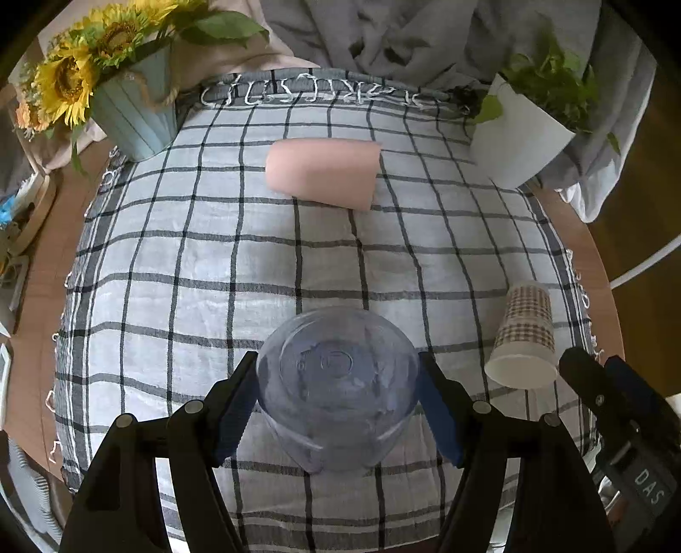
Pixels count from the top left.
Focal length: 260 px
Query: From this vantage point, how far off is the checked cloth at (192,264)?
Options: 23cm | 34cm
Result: 23cm
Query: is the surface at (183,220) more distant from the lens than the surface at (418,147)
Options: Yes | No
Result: No
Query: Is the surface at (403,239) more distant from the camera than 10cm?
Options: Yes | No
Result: Yes
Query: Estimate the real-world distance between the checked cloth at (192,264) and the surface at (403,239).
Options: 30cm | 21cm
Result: 21cm
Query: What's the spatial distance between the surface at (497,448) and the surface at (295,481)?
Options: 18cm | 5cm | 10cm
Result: 18cm
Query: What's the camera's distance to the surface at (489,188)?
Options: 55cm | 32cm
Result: 32cm
